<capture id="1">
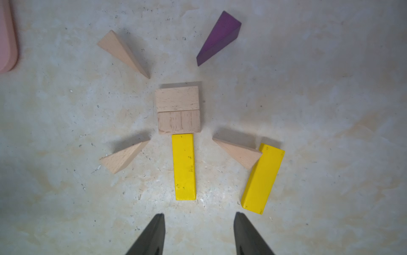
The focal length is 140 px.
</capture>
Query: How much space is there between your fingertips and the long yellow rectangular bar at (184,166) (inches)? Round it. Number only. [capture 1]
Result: 4
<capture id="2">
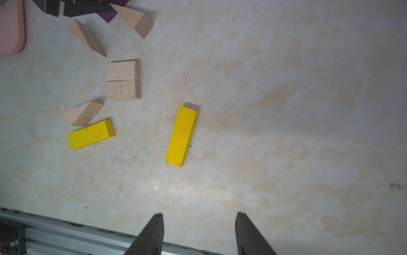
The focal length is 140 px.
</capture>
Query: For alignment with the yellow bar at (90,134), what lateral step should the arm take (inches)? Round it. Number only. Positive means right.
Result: -8
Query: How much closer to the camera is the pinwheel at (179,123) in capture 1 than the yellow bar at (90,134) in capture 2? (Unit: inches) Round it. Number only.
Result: 3
